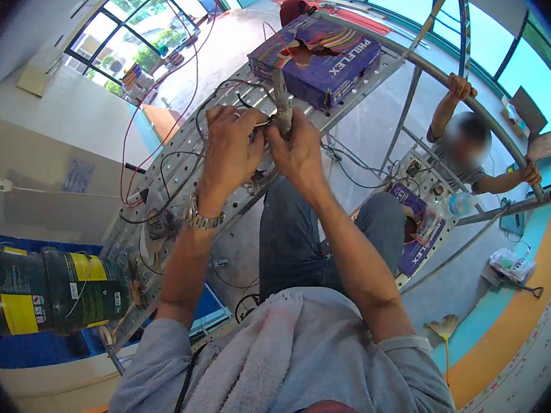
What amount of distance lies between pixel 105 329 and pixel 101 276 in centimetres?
39.9

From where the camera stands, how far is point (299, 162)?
294mm

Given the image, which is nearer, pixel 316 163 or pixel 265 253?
pixel 316 163

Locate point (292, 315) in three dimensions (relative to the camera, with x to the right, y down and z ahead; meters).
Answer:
(0.028, 0.180, 0.315)

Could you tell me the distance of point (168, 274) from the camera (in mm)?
323

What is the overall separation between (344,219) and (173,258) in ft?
0.940

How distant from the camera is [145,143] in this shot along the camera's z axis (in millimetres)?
1932

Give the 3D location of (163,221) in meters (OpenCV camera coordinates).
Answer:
(-0.303, 0.040, 0.515)

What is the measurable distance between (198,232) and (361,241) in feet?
0.839

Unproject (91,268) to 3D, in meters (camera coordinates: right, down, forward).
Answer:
(-0.598, 0.199, 0.468)

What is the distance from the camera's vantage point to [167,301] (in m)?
0.318

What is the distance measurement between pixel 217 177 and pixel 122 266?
0.632 meters

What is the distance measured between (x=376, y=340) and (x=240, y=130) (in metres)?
0.373

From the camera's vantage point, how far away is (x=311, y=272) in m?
0.530

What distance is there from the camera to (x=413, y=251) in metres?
0.636

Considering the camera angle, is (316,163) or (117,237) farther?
(117,237)

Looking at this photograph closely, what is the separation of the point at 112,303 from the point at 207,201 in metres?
0.605

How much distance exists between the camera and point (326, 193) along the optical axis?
1.003 feet

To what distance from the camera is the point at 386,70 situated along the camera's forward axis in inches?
17.56

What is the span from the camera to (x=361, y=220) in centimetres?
59.8
